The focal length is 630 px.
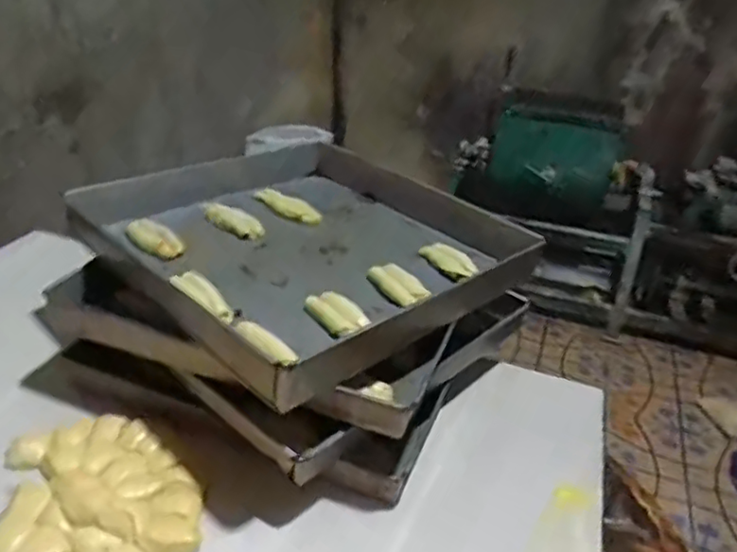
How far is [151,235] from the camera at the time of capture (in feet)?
2.751

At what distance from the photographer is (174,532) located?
61.8cm

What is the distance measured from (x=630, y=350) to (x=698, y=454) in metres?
0.600

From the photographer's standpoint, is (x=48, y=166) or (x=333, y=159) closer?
(x=333, y=159)

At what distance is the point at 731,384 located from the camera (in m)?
2.202

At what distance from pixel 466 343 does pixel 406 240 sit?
0.209 metres

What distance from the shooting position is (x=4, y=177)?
1445 mm

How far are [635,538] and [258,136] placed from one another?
6.636ft

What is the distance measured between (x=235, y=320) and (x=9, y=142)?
3.496ft

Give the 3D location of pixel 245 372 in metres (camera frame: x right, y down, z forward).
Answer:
(-0.122, 0.096, 0.626)

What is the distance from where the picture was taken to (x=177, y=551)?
1.994ft

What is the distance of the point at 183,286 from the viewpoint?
720 mm

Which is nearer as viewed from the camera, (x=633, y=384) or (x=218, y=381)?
(x=218, y=381)

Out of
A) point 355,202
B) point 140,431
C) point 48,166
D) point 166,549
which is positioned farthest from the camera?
point 48,166

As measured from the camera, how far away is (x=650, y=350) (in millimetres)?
2629

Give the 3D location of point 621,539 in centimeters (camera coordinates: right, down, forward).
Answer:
(46.6, 48.6, 116.4)

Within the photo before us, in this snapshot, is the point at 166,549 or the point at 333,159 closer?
the point at 166,549

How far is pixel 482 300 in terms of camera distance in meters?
0.747

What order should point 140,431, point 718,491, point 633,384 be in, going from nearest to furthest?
1. point 140,431
2. point 718,491
3. point 633,384

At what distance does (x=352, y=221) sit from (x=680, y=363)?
204.1 centimetres

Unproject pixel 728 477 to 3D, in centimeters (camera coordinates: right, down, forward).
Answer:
(116.6, 65.3, 204.0)

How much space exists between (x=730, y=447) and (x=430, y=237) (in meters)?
1.730

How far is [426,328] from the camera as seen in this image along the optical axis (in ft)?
2.433
